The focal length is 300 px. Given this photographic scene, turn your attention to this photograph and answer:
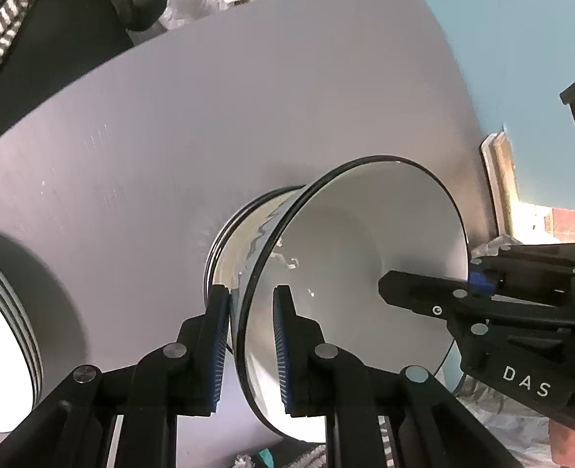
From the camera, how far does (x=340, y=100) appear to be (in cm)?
23.1

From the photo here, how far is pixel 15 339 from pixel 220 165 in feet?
0.600

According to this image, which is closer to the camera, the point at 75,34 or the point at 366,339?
the point at 366,339

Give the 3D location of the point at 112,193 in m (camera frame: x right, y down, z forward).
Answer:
(-0.116, -0.026, 0.173)

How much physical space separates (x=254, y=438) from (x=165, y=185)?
0.848ft

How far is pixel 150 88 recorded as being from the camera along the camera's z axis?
0.560 feet

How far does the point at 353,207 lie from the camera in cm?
13.9

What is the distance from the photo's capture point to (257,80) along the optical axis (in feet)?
0.657

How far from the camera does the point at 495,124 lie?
0.297 metres

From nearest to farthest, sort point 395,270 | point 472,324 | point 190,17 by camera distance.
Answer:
point 472,324 < point 395,270 < point 190,17

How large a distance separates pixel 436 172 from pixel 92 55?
0.479 m

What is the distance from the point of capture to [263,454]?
25.6 centimetres

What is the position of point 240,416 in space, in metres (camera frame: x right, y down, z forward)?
(-0.039, 0.173, 0.241)

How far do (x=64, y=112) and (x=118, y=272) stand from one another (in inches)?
4.74

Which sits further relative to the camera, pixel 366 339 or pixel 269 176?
pixel 269 176

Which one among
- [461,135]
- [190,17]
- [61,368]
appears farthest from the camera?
[190,17]

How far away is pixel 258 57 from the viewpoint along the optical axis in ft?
0.648

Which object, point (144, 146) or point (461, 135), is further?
point (461, 135)

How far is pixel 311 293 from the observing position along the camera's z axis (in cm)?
14.7

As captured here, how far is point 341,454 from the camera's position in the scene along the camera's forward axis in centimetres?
4.6

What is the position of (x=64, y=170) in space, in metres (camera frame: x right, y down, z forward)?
(-0.149, -0.041, 0.155)

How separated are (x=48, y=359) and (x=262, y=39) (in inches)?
12.22

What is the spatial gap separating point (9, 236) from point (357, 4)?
1.199ft
